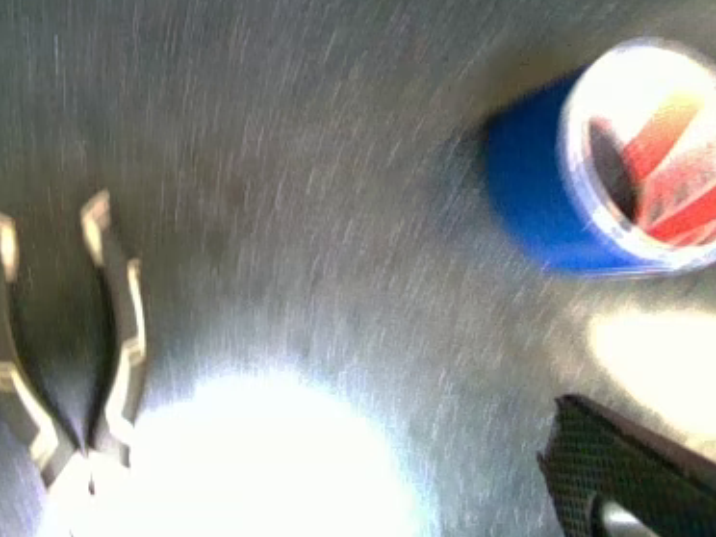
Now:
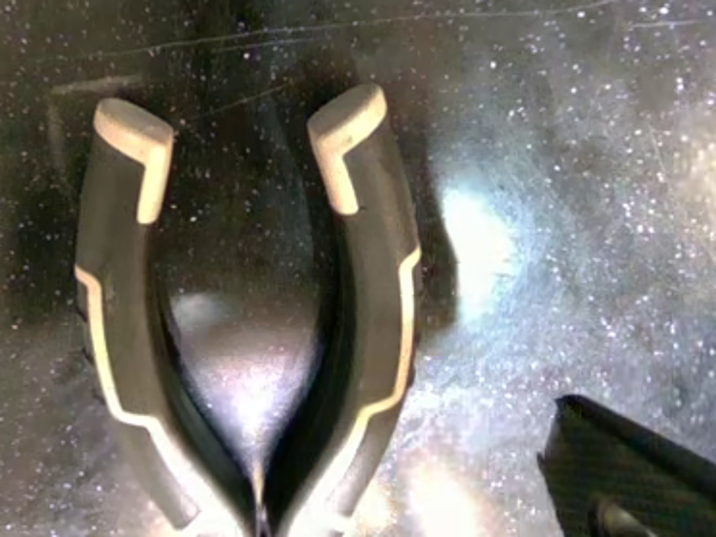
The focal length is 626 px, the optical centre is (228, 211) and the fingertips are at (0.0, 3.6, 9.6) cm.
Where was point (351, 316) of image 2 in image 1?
[112, 312]
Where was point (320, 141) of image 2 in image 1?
[83, 218]
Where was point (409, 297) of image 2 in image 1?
[135, 287]
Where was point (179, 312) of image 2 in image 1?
[28, 336]
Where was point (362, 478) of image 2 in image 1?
[132, 394]
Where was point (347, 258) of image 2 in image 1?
[105, 283]
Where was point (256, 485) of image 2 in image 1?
[83, 437]
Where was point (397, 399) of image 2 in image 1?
[140, 345]
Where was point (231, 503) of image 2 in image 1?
[65, 434]
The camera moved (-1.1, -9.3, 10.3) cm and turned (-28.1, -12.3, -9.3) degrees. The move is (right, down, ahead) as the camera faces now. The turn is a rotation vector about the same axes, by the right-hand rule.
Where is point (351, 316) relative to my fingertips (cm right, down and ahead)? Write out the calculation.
Same point in image 1: (112, 312)
Lens distortion: small
Without the rotation = (112, 312) rotated by (28.1, 12.3, 9.3) degrees = (258, -13)
Shift in y = -13 - 316 = -329 px
Pixels from centre = -13 - 211 = -224 px
Depth = (focal length * move down - pixels from centre * move ahead) / shift = (626 * (-9.3) - (-224) * 10.3) / (-329) = (-5821.8 - (-2307.2)) / (-329) = -3514.6 / (-329) = 10.7 cm
Right of the camera = (x - centre x) * depth / focal length = (351 - 228) * 10.7 / 626 = 2.1 cm
Down from the camera = (y - centre y) * depth / focal length = (316 - 211) * 10.7 / 626 = 1.8 cm
From the fingertips = (right, down, depth) - fingertips = (2.1, 1.8, 10.7) - (0.0, 3.6, 9.6) = (2.1, -1.8, 1.1) cm
Between the fingers? no
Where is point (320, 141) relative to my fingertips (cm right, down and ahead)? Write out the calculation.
Same point in image 1: (83, 218)
Lens distortion: small
Without the rotation = (83, 218) rotated by (28.1, 12.3, 9.3) degrees = (240, -126)
Shift in y = -126 - 141 = -267 px
Pixels from centre = -126 - 211 = -337 px
Depth = (focal length * move down - pixels from centre * move ahead) / shift = (626 * (-9.3) - (-337) * 10.3) / (-267) = (-5821.8 - (-3471.1)) / (-267) = -2350.7 / (-267) = 8.8 cm
Right of the camera = (x - centre x) * depth / focal length = (320 - 228) * 8.8 / 626 = 1.3 cm
Down from the camera = (y - centre y) * depth / focal length = (141 - 211) * 8.8 / 626 = -1.0 cm
From the fingertips = (right, down, depth) - fingertips = (1.3, -1.0, 8.8) - (0.0, 3.6, 9.6) = (1.3, -4.6, -0.8) cm
Between the fingers? no
